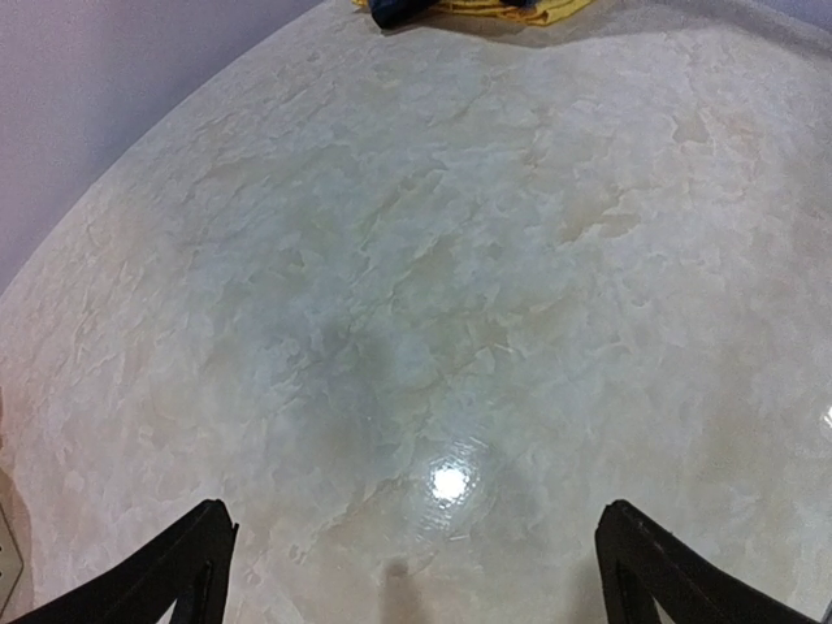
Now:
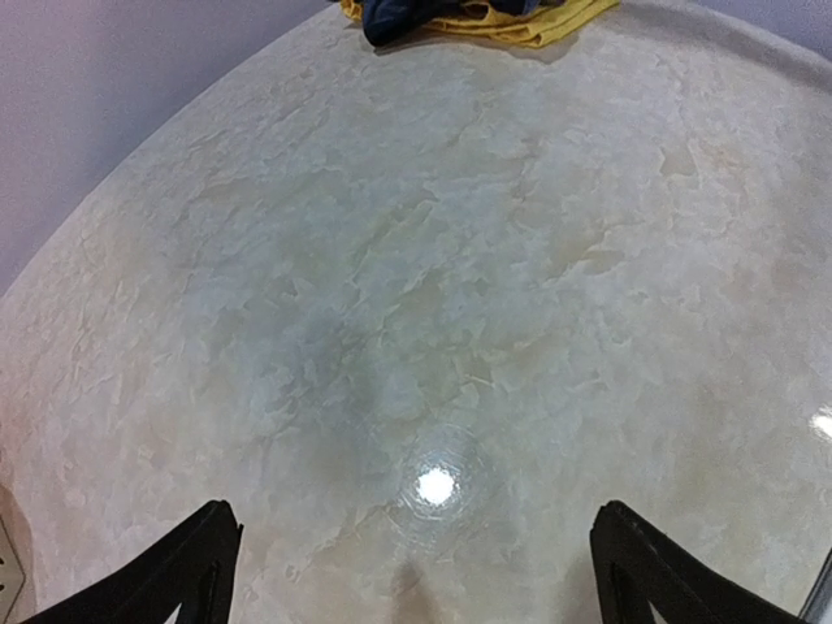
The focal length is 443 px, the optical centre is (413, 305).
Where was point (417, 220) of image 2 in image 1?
[427, 188]
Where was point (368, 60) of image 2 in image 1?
[375, 41]
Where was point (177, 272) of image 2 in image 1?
[182, 250]
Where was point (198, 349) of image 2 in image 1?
[202, 324]
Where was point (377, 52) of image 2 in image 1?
[384, 33]
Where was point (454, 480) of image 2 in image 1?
[469, 450]
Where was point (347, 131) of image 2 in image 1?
[355, 108]
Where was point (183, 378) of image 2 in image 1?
[187, 354]
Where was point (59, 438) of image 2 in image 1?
[60, 421]
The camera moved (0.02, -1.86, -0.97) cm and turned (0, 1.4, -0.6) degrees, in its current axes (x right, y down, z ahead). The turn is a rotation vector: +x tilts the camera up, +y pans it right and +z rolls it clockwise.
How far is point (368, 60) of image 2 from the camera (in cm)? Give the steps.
In image 1: (375, 41)
Lens distortion: too large to triangulate
Estimated depth ≈ 40.9 cm
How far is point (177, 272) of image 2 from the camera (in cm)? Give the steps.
In image 1: (182, 250)
Lens distortion: too large to triangulate
Estimated depth ≈ 31.1 cm
